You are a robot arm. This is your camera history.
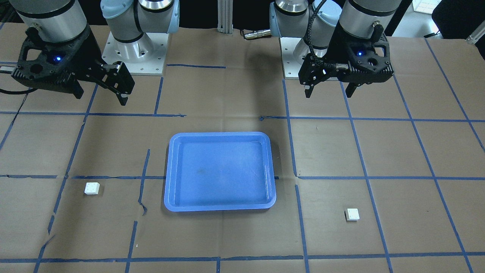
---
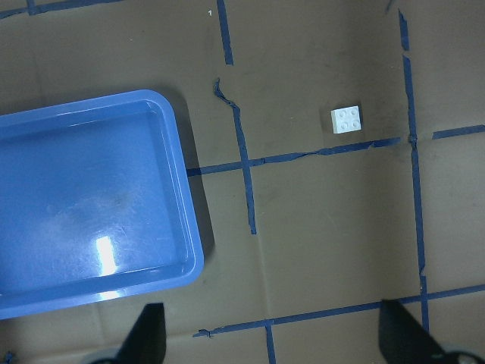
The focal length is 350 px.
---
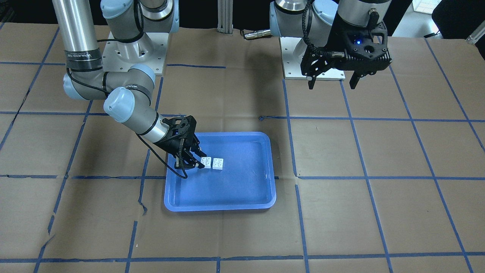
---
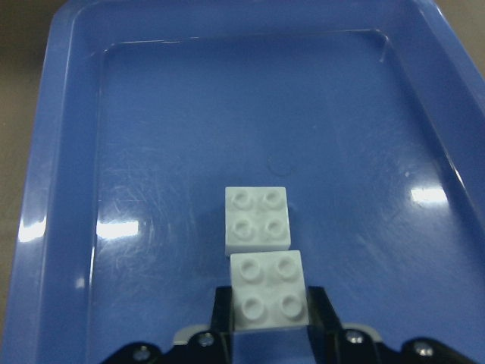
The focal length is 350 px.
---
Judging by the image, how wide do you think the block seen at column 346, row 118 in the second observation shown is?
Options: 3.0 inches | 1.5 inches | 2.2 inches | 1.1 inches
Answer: 1.5 inches
